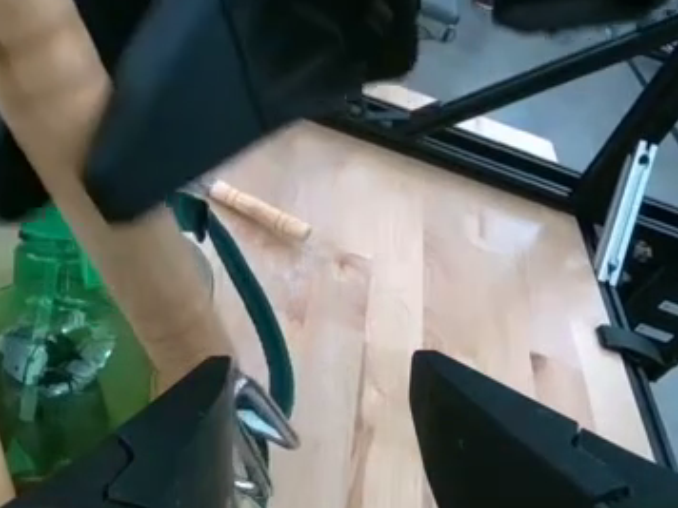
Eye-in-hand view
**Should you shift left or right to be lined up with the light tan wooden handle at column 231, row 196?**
Left.

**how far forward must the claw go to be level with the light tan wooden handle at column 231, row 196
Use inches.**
16.6 inches.

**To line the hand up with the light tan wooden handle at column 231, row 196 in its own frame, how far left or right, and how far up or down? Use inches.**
Left: 1.4 inches, down: 2.7 inches.

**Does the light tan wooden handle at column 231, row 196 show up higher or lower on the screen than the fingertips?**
Higher.

